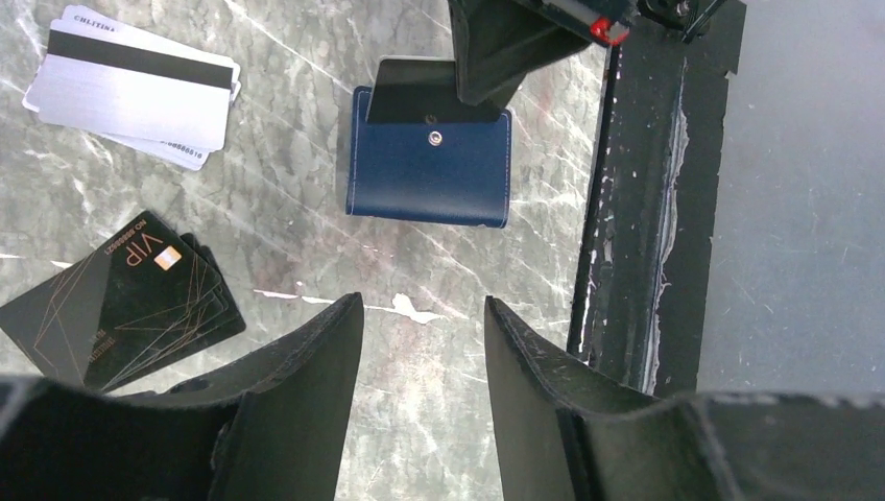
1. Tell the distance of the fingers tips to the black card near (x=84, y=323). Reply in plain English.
About 19.7 cm.
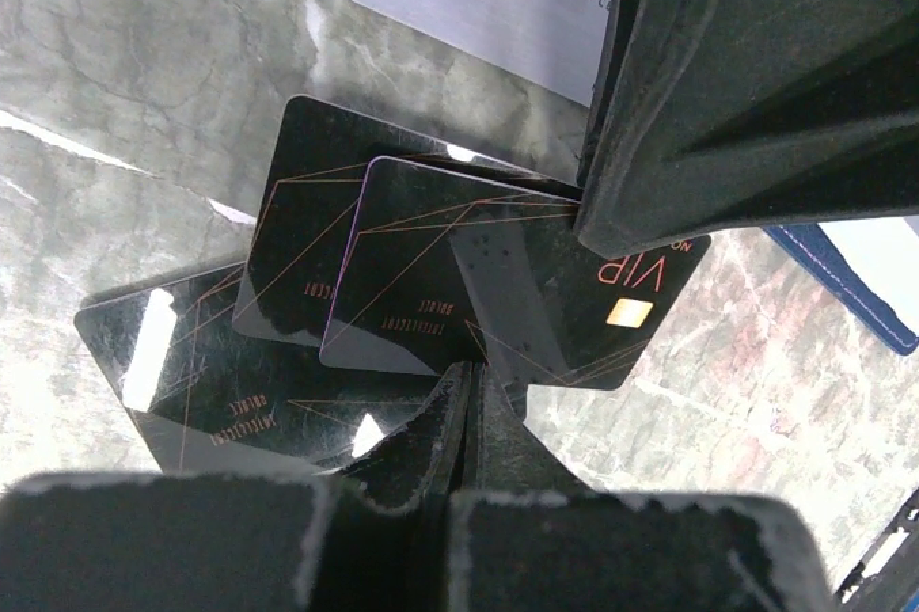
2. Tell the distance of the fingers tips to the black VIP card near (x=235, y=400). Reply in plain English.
About 5.7 cm.
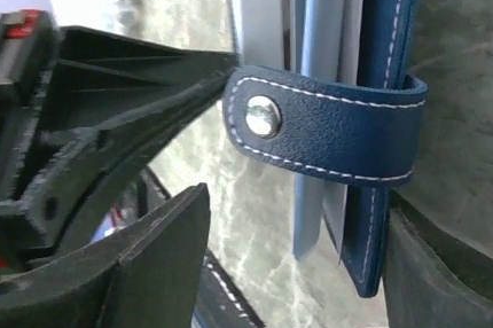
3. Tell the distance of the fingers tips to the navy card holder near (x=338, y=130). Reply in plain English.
About 4.7 cm.
